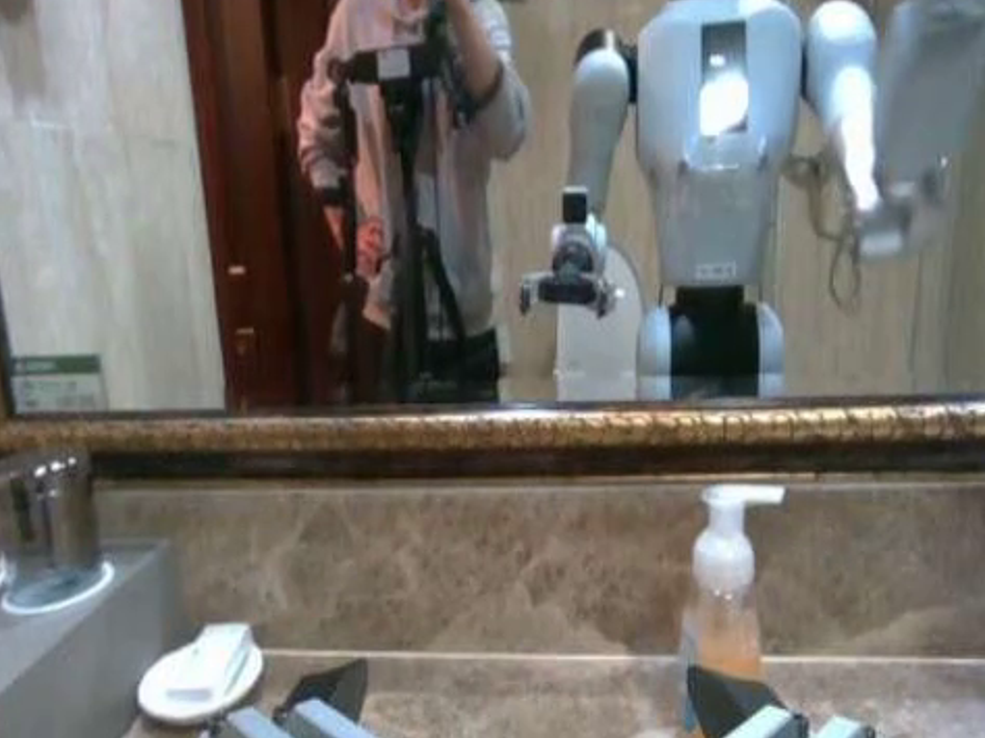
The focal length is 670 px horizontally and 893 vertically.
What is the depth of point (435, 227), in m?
1.33
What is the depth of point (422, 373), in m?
1.38
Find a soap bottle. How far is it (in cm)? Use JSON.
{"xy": [720, 622], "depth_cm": 40.6}
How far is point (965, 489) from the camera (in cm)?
47.2
